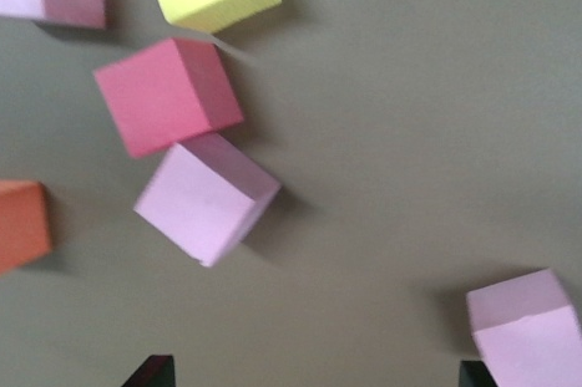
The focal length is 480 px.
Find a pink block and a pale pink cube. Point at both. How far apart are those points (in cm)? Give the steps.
Pink block: pixel (525, 324), depth ≈ 29.6 cm
Pale pink cube: pixel (209, 193), depth ≈ 31.3 cm
Gap in the image plane ≈ 21.4 cm
Depth gap = 31.3 − 29.6 = 1.7 cm
Distance = √(gap in the image plane² + depth gap²) = √(21.4² + 1.7²) = 21.5 cm
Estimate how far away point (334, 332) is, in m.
0.392
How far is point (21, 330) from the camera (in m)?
0.443
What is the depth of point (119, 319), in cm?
42.2
